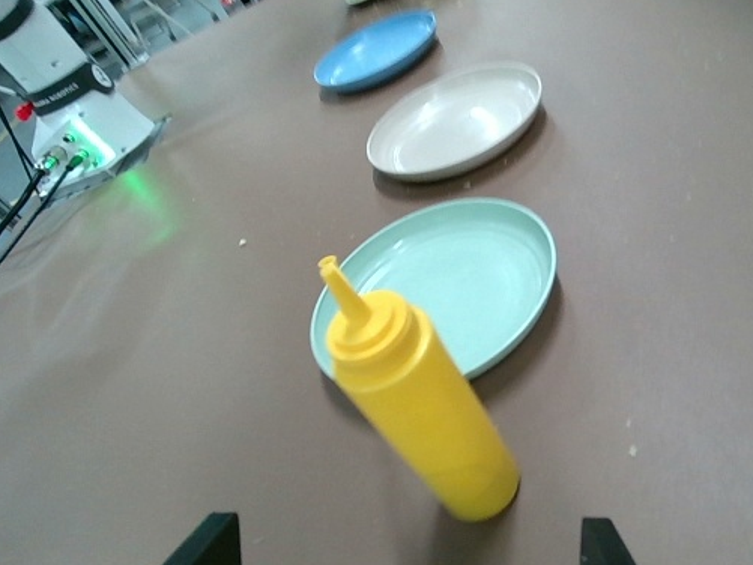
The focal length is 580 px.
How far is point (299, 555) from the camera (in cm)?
35.3
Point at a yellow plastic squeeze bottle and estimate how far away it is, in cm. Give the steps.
Position in the image: (396, 368)
Edge pixels: (363, 414), (452, 360)
Size in the image = √((452 - 363)² + (414 - 360)²) = 104 px
Physical size ≈ 4.3 cm
Depth = focal length × physical size / size in the image = 580 × 4.3 / 104 = 24.0 cm
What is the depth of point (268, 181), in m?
0.74
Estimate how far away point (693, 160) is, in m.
0.47
